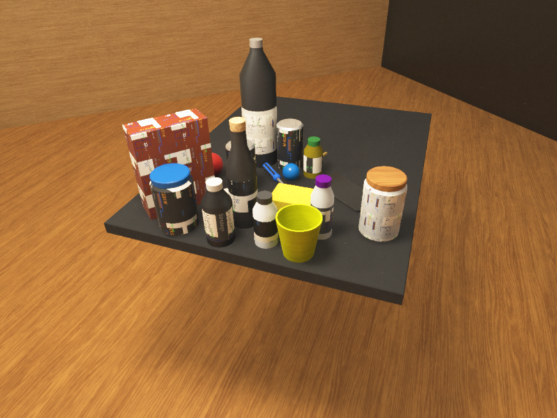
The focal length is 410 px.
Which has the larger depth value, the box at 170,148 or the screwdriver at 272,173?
screwdriver
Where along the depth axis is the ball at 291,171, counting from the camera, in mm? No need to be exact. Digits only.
990
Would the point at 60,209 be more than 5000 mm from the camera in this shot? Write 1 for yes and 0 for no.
0
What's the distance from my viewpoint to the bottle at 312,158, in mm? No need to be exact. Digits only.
992
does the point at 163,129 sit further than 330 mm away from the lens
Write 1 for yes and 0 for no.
1
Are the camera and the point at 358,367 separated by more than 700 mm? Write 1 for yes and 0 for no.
1
